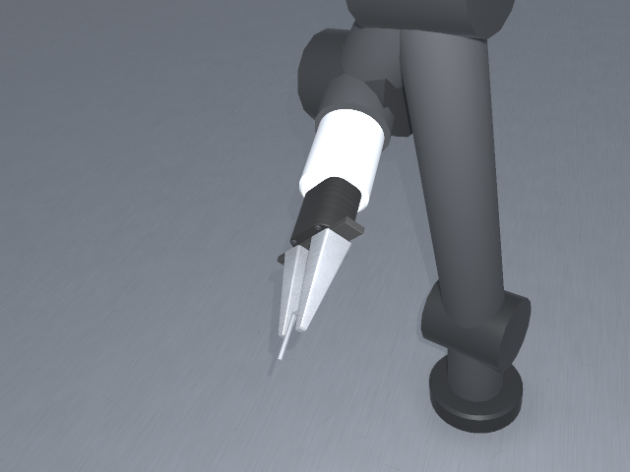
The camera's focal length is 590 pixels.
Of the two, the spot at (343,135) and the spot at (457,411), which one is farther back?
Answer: the spot at (457,411)
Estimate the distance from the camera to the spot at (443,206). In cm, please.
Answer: 56.1 centimeters
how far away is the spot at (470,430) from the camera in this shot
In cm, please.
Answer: 76.1 centimeters
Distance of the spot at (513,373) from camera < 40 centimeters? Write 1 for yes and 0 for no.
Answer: 0
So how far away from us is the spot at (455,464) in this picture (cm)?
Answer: 73.5 centimeters
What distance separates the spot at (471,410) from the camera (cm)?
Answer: 75.4 centimeters
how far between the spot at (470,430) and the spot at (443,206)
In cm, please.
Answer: 35.3 centimeters
